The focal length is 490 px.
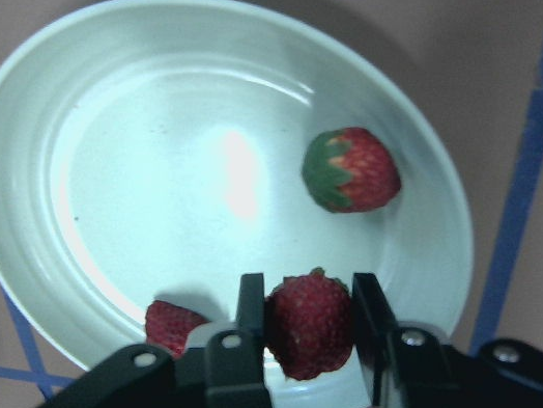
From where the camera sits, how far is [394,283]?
0.654 feet

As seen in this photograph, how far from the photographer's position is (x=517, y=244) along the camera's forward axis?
0.194m

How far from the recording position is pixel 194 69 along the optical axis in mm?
170

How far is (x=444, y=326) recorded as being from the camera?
19.1cm

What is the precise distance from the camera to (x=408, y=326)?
0.390ft

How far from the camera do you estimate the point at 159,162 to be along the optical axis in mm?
195

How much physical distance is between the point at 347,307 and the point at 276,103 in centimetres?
7.4

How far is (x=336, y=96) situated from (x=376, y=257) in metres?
0.071

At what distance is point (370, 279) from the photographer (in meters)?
0.149

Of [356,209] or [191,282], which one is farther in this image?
[191,282]

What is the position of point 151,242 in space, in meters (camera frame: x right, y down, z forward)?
(-0.053, 0.017, 0.217)

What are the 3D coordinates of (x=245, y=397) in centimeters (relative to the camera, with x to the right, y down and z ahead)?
(-0.5, 3.4, 8.6)

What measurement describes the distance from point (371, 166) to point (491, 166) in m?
0.051

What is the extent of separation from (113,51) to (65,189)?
69 mm

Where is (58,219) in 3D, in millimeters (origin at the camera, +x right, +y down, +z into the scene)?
(-94, 7, 215)

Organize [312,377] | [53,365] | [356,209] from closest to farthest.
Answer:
1. [312,377]
2. [356,209]
3. [53,365]

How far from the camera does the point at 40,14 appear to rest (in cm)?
17.7

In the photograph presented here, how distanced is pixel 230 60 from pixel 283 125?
0.098 ft

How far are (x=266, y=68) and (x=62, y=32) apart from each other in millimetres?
70

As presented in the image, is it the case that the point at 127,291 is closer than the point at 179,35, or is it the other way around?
the point at 179,35

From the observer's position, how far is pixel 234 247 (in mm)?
211

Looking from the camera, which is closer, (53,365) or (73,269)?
(73,269)

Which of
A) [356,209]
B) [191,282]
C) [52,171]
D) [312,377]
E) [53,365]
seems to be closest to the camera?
[312,377]
